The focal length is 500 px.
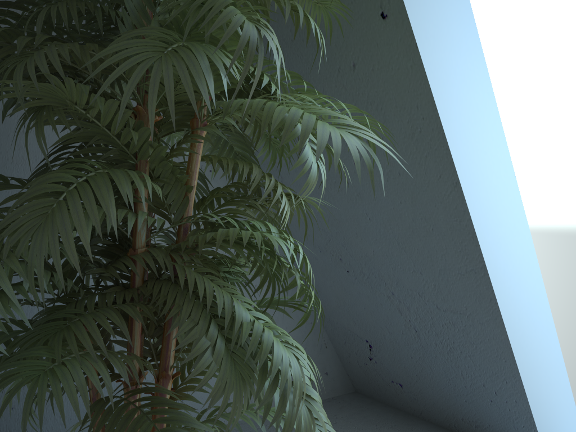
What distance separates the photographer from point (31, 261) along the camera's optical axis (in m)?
0.66

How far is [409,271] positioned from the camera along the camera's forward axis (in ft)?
6.58

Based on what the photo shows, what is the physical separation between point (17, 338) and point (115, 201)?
1.06ft

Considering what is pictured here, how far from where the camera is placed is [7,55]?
0.84 meters

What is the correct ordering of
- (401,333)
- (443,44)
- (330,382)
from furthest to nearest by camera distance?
(330,382) → (401,333) → (443,44)

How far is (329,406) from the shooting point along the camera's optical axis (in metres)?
2.72

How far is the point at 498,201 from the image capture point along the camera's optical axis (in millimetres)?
1749

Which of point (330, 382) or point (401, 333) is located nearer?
point (401, 333)

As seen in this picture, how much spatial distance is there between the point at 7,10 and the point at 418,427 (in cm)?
245

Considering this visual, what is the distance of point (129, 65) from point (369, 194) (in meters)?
1.43

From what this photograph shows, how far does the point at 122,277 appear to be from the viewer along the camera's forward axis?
106 cm

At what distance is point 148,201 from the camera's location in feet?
2.97

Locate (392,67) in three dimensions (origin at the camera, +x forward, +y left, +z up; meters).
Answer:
(1.51, -0.32, 0.45)

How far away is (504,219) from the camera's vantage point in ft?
5.85

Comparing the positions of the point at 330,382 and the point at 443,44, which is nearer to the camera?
the point at 443,44

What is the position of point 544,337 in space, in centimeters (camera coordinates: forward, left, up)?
(204, -105, -50)

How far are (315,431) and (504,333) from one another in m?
1.22

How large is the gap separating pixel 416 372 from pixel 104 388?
4.66ft

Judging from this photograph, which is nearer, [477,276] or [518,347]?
[477,276]

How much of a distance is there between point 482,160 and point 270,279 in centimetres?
98

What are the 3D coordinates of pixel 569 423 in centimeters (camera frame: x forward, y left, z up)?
(225, -127, -94)

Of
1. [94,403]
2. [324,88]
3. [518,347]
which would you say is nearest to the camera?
[94,403]

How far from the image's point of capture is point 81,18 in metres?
1.08
